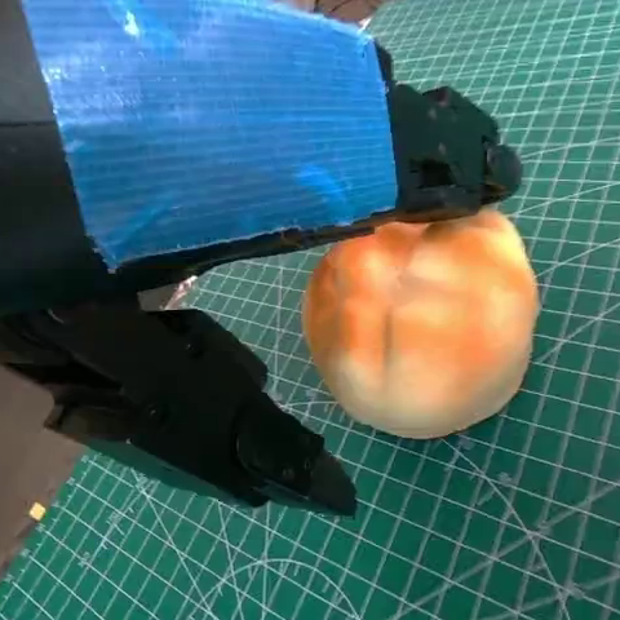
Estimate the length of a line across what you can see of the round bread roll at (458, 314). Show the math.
Actual size: about 6.6 cm
Endpoints: (316, 365), (538, 286)
Size in pixels = sqrt((538 - 316)^2 + (365 - 286)^2) = 236 px
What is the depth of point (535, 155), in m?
0.204
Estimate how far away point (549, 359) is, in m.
0.156
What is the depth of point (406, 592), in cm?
13.7
